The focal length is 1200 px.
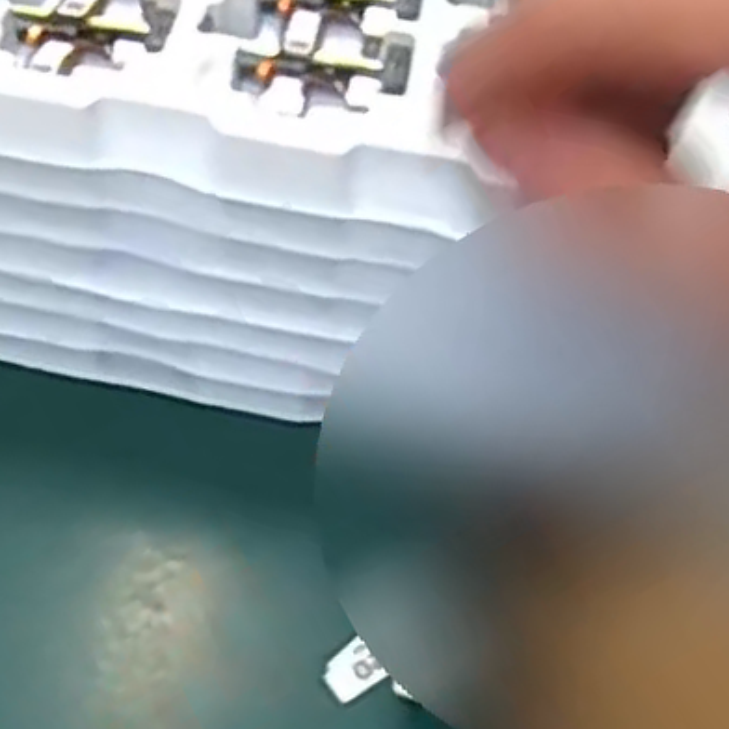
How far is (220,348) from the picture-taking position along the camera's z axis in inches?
16.39

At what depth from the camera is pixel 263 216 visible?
367 mm

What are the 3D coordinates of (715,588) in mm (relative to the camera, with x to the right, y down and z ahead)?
(231, 147, 886)

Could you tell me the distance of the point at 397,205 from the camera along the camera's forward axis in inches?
13.96

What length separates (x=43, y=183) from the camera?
1.208 ft

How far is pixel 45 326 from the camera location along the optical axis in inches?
16.53

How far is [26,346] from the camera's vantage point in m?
0.429

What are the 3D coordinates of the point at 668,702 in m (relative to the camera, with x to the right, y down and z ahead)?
(0.201, 0.226, 0.898)

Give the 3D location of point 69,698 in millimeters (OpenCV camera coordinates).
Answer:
(-91, 102, 373)

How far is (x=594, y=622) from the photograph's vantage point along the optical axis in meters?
0.904

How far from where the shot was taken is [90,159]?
1.170 ft

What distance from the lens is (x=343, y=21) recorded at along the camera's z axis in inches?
16.07
